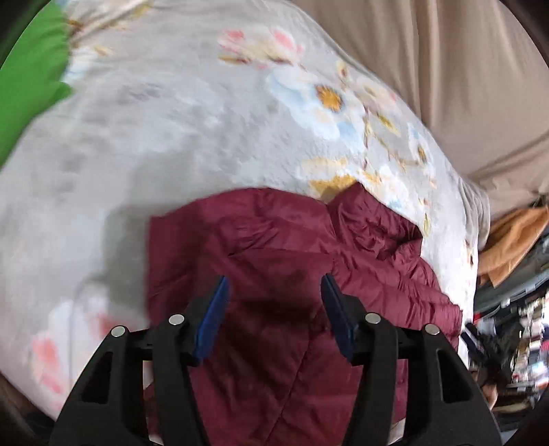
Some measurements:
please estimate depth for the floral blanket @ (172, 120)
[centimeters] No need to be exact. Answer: From the viewpoint of this photo, the floral blanket @ (172, 120) is 22cm away.
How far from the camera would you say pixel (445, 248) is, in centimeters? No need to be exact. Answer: Pixel (445, 248) has a depth from the camera of 44cm.
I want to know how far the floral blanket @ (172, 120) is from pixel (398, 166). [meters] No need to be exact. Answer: The vector from the floral blanket @ (172, 120) to pixel (398, 166) has a length of 0.47m.
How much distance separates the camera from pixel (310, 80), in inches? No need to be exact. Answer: From where the picture was taken, pixel (310, 80) is about 14in away.
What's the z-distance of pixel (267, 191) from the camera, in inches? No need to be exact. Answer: The range from the camera to pixel (267, 191) is 8in.
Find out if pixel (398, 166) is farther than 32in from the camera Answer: no
